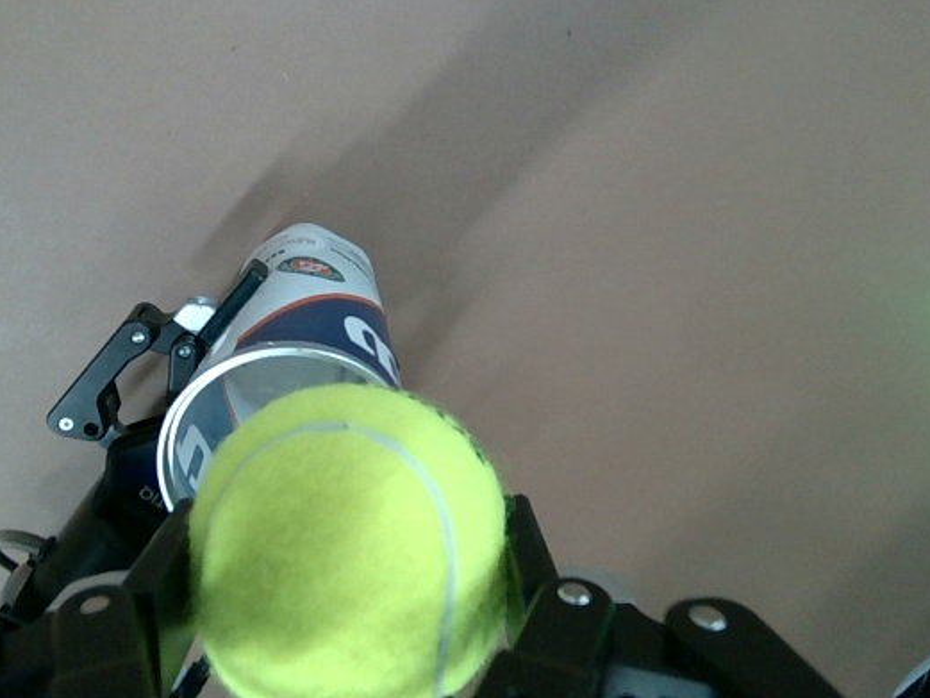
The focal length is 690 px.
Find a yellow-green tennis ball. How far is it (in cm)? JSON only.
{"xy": [348, 518], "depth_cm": 12.4}
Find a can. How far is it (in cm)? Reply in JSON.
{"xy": [313, 324], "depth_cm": 21.7}
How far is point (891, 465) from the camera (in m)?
0.516
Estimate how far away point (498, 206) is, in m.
0.405
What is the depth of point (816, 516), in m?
0.522
